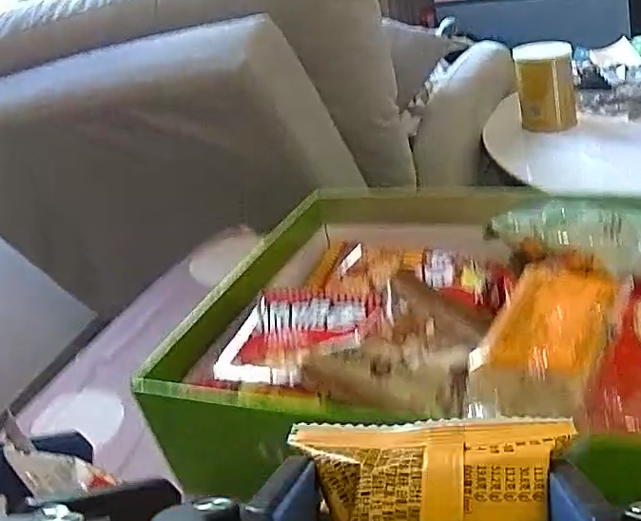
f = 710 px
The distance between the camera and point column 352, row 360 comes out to 31.6 cm.
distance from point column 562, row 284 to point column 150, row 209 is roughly 58.2 cm
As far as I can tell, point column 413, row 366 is 30.4 cm from the camera.
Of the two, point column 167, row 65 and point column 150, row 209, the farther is point column 150, row 209.
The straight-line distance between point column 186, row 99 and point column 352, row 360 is 37.2 cm.
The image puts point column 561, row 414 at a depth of 22.6 cm.
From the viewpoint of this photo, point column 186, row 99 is 60.8 cm away.
